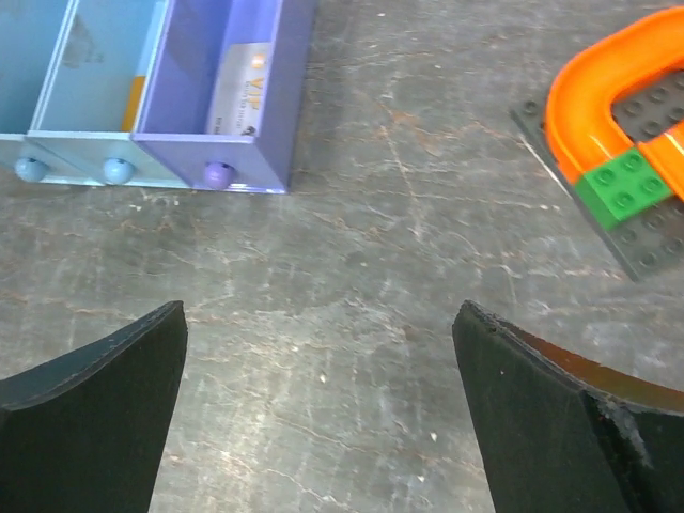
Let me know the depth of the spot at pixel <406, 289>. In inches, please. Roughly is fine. It's about 11 inches away.
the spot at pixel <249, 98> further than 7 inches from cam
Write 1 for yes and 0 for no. 1
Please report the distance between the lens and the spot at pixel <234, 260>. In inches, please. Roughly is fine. Roughly 12 inches.
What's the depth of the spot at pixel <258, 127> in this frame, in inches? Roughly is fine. 10 inches from the camera.
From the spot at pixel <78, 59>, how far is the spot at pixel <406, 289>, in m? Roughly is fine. roughly 0.27 meters
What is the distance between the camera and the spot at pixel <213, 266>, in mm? 315 millimeters from the camera.
